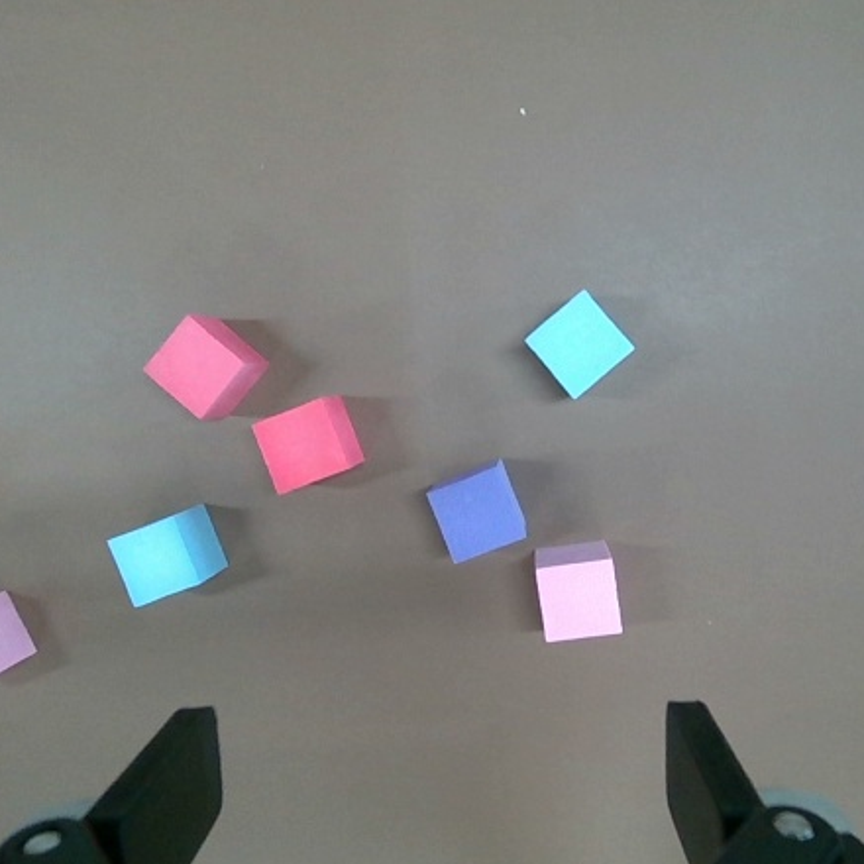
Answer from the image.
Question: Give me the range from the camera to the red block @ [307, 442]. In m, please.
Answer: 0.592 meters

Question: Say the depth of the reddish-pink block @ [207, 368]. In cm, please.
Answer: 59.1 centimeters

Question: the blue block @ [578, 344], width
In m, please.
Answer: 0.058 meters

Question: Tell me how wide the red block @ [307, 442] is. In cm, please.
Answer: 7.3 centimeters

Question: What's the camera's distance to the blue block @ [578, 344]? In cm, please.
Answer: 56.9 centimeters

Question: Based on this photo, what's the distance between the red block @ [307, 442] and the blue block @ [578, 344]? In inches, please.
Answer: 8.7 inches

